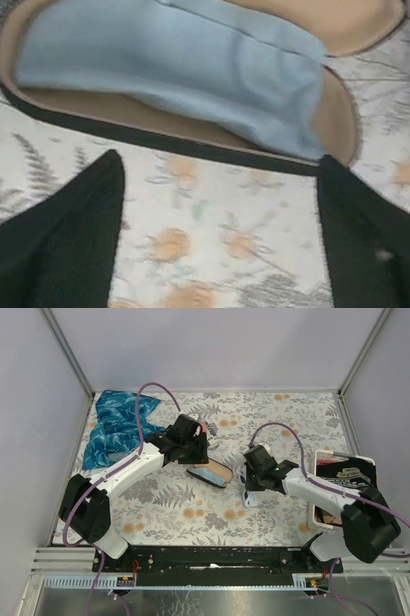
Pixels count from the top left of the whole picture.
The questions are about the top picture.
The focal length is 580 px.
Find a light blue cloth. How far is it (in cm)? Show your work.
Location: (168, 58)
Edges: (36, 16), (321, 91)
Apparent span = √((321 - 36)² + (91 - 16)²) = 295 px
Actual span ≈ 13.2 cm
Distance from the camera = focal length · actual span / apparent span = 580 · 13.2 / 295 = 26.0 cm
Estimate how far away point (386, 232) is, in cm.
9.3
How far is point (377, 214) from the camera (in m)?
0.10
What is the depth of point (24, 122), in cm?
25.4
